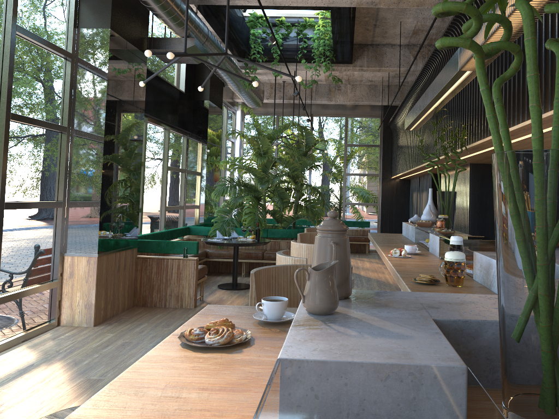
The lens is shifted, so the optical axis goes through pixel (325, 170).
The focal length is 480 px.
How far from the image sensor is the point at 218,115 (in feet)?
33.2

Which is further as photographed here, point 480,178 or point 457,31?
point 480,178

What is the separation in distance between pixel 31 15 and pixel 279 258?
3775mm

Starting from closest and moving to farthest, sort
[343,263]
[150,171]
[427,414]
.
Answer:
1. [427,414]
2. [343,263]
3. [150,171]

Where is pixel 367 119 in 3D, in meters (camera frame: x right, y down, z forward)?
(1.15, -1.44, 13.53)

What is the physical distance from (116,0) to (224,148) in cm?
694

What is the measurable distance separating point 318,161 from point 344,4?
295 inches

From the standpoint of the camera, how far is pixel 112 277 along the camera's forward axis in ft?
18.5

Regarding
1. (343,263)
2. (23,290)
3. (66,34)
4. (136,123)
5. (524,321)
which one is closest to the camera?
(524,321)

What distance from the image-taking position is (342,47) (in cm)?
829

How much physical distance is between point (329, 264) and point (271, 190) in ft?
28.2

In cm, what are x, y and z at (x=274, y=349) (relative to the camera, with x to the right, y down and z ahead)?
(-14, 49, 133)

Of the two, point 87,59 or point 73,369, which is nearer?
point 73,369

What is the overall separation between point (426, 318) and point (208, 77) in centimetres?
456

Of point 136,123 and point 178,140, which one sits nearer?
point 136,123

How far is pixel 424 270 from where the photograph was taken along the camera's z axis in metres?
2.89

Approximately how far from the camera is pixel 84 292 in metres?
5.24

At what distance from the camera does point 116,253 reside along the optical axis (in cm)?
569

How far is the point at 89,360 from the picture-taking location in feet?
13.8

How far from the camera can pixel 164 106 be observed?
7844 mm

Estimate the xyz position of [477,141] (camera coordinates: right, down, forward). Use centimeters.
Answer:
(151, -29, 482)

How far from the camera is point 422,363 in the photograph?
80cm

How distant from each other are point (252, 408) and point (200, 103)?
351 inches
